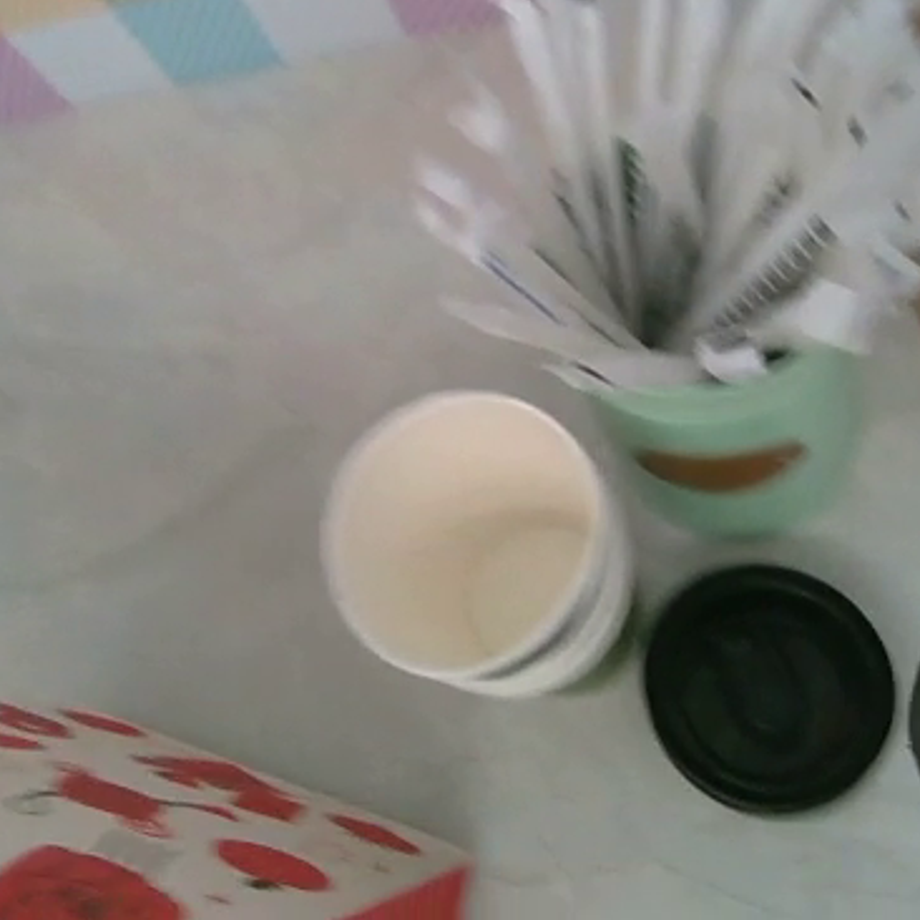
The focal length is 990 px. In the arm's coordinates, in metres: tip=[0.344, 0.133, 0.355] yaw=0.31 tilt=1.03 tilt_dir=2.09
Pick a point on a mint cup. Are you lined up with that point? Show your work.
Mint cup: at (722, 428)
Going straight down, the gripper lands at: (739, 851)
Gap right in the image ≈ 0.023 m
Gap up in the image ≈ 0.114 m
Image right, in the arm's axes = (cos(yaw), sin(yaw)) = (cos(0.31), sin(0.31)) = (0.952, 0.305)
Image up, in the arm's axes = (-sin(yaw), cos(yaw)) = (-0.305, 0.952)
Move = gap right × image right + gap up × image up = 0.023 × (0.952, 0.305) + 0.114 × (-0.305, 0.952) = (-0.013, 0.116) m
Target = tip + move = (0.344, 0.133) + (-0.013, 0.116) = (0.331, 0.249) m
Distance to move = √((-0.013)² + 0.116²) = 0.117 m
Lined up (within 0.02 m)? 0.117 ≥ 0.02, so no
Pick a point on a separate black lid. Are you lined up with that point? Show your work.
Separate black lid: at (767, 682)
Going straight down, the gripper lands at: (739, 851)
Gap right in the image ≈ 0.021 m
Gap up in the image ≈ 0.056 m
Image right, in the arm's axes = (cos(yaw), sin(yaw)) = (cos(0.31), sin(0.31)) = (0.952, 0.305)
Image up, in the arm's axes = (-sin(yaw), cos(yaw)) = (-0.305, 0.952)
Move = gap right × image right + gap up × image up = 0.021 × (0.952, 0.305) + 0.056 × (-0.305, 0.952) = (0.003, 0.060) m
Target = tip + move = (0.344, 0.133) + (0.003, 0.060) = (0.347, 0.193) m
Distance to move = √(0.003² + 0.060²) = 0.060 m
Lined up (within 0.02 m)? 0.060 ≥ 0.02, so no
